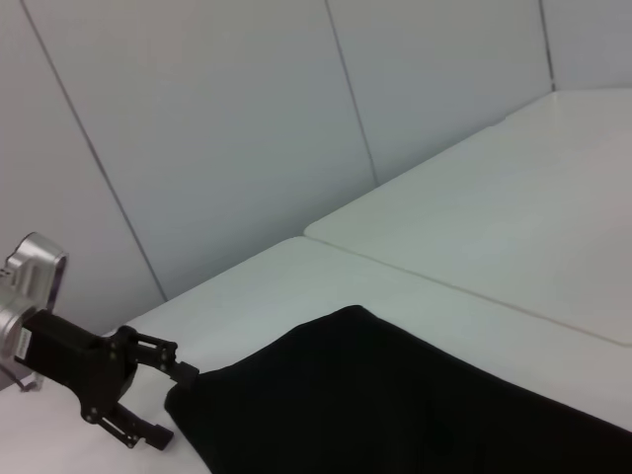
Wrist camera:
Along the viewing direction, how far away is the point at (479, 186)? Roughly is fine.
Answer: 829 mm
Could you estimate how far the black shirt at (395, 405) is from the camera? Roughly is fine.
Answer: 473 mm
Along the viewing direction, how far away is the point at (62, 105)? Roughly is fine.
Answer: 771 mm
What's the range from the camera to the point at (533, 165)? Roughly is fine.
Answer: 832 mm
